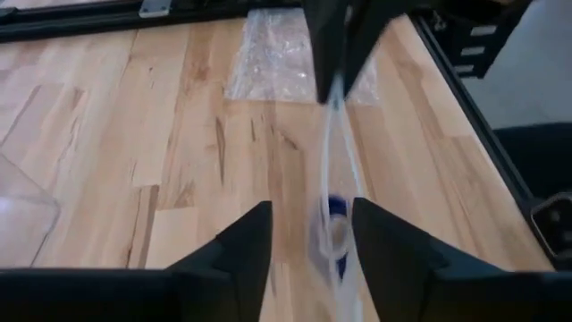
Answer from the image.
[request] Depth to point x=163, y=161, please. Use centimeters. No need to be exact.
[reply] Roughly 34 cm from the viewpoint.
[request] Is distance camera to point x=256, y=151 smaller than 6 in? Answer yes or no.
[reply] no
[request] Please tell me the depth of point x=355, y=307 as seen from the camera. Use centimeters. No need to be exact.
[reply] 24 cm or so.
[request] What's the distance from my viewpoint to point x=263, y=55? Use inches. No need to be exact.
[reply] It's roughly 17 in from the lens.
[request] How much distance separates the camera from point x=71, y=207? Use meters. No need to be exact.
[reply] Point x=71, y=207 sits about 0.31 m away.
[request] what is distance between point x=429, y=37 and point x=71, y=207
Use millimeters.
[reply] approx 526 mm
